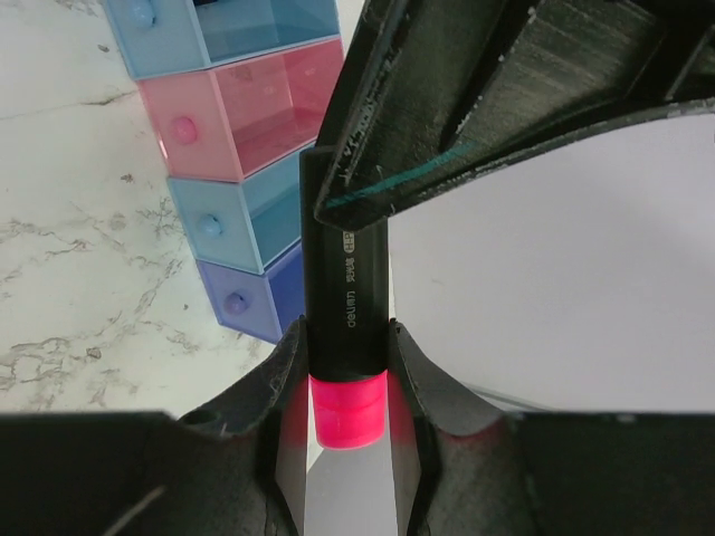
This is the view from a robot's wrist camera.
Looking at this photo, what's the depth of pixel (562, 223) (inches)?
That's 22.5 inches.

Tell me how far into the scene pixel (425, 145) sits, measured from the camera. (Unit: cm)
Estimated at 10.5 centimeters.

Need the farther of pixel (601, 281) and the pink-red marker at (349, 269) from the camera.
Pixel (601, 281) is the more distant one.

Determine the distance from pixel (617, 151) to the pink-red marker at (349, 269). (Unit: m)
It's about 0.502 meters.

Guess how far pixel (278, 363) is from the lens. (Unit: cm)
Pixel (278, 363) sits about 10.3 centimeters away.

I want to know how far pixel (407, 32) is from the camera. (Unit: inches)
It's about 3.5 inches away.

